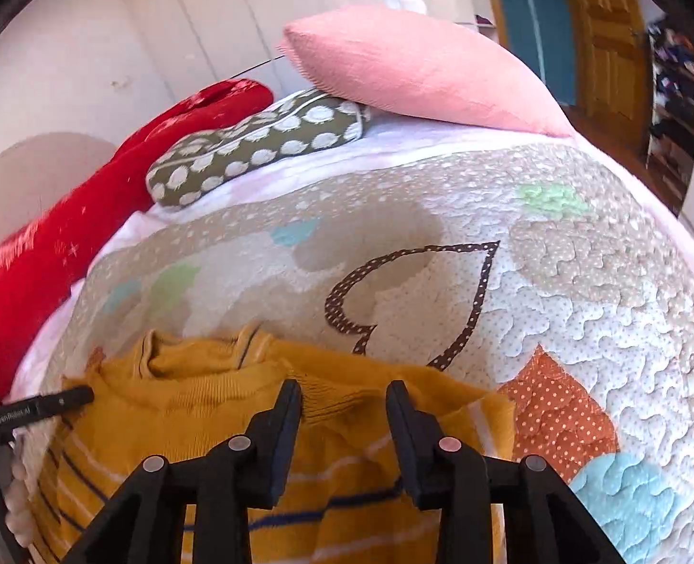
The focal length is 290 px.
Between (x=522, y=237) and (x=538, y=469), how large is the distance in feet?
0.57

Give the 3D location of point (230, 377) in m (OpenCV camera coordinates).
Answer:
(-0.072, 0.057, 0.163)

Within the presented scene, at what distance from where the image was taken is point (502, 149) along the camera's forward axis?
0.984 feet

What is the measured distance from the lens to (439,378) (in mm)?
132

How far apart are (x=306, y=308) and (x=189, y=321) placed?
0.12 meters

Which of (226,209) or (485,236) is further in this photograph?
(226,209)

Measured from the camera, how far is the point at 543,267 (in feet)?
0.55

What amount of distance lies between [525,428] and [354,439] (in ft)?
0.28

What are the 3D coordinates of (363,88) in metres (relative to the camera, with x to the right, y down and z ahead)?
(0.021, -0.230, 0.292)

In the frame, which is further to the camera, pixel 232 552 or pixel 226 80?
pixel 226 80

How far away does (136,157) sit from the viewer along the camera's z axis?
0.54m

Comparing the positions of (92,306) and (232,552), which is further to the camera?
(92,306)

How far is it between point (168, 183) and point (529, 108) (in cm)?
57.1

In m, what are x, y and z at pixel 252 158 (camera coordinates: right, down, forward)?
(-0.152, -0.203, 0.432)

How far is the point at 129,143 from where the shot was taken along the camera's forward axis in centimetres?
88.4

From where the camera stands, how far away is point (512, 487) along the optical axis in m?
0.06

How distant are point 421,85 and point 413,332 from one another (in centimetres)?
28.3

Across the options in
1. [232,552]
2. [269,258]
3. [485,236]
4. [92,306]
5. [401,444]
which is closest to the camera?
[232,552]

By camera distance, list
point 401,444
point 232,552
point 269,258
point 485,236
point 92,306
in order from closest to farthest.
point 232,552 → point 401,444 → point 485,236 → point 269,258 → point 92,306

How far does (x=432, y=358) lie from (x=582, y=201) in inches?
8.46

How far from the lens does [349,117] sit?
41.1 cm

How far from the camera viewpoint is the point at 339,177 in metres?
0.34

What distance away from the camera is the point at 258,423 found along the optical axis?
82mm
